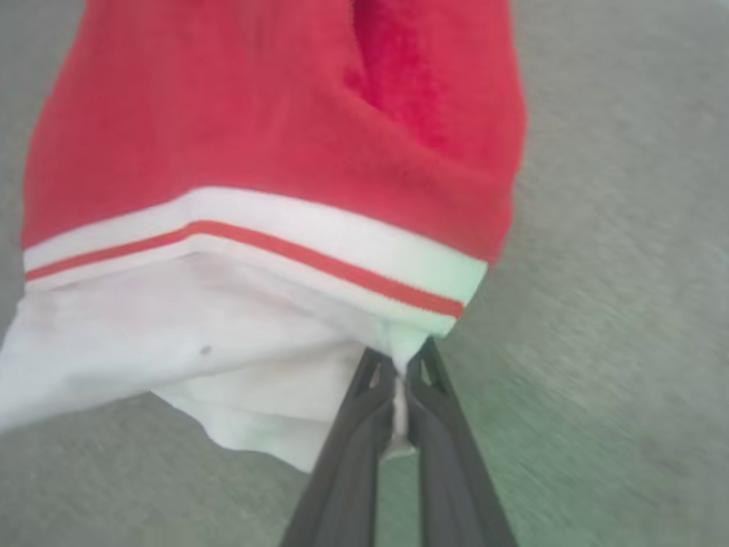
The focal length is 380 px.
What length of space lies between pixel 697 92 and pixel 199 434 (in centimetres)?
25.9

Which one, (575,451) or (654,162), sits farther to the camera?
(654,162)

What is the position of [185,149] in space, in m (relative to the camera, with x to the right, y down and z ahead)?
(-0.060, -0.042, 0.129)

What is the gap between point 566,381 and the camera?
12.4cm

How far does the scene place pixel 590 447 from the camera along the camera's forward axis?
11.8 cm

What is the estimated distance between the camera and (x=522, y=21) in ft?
0.560

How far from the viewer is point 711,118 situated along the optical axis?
15.8 cm

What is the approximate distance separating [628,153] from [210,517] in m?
0.208

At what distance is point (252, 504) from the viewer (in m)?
0.122

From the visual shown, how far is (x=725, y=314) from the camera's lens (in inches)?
5.05

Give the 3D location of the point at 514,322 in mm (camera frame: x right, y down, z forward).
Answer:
(53, 17, 129)

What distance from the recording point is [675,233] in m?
0.138

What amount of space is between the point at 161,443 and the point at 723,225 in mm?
228

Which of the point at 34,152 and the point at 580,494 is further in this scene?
the point at 34,152

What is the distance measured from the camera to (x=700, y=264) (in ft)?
0.440

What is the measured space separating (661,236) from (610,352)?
53 millimetres

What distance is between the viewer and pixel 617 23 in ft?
0.576

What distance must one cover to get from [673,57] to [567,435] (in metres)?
0.190

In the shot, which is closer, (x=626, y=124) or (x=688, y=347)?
(x=688, y=347)

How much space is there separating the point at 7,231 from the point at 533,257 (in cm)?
20.3

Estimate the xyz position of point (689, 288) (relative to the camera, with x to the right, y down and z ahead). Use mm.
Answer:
(123, 6, 131)
